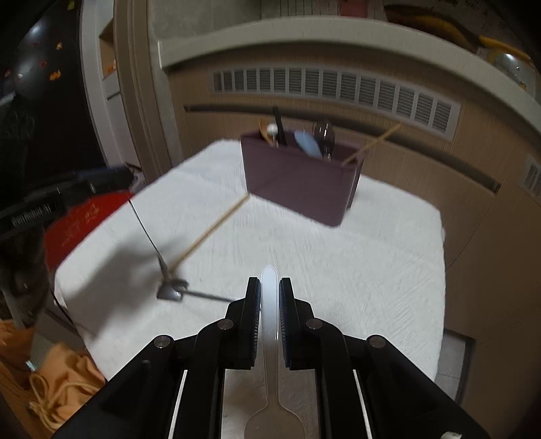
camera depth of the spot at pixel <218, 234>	302 mm
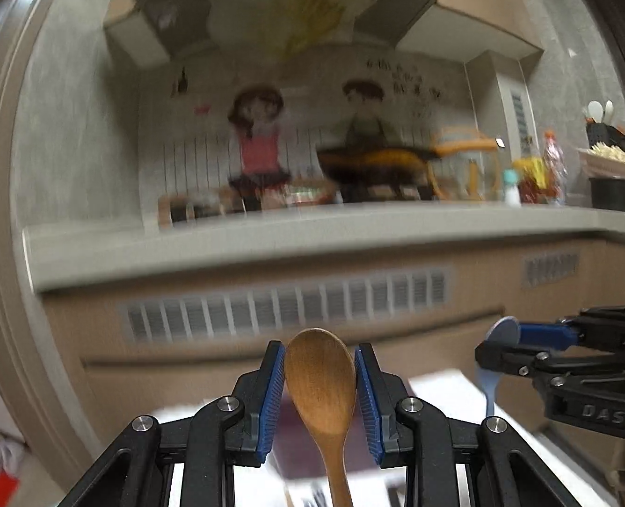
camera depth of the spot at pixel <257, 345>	447 mm
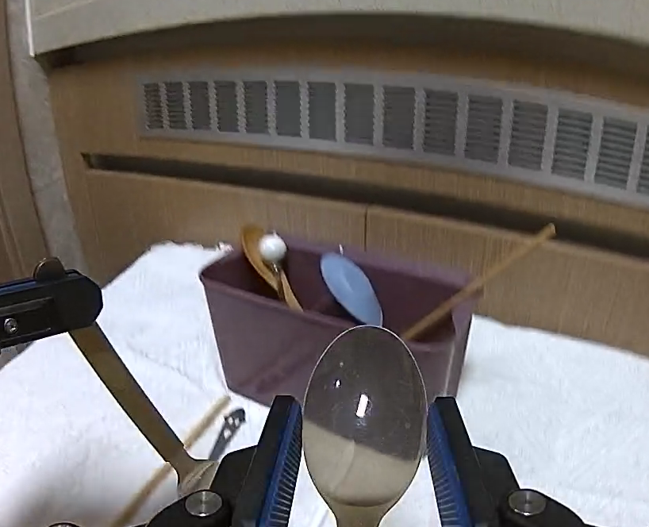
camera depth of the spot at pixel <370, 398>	119 mm
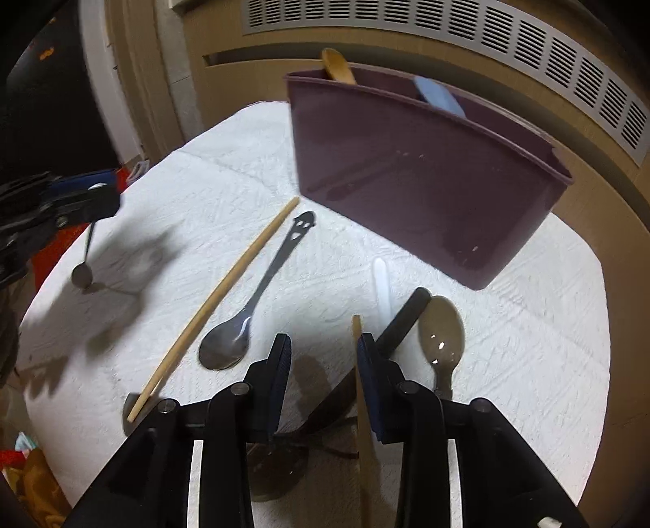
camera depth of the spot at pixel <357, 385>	124 mm
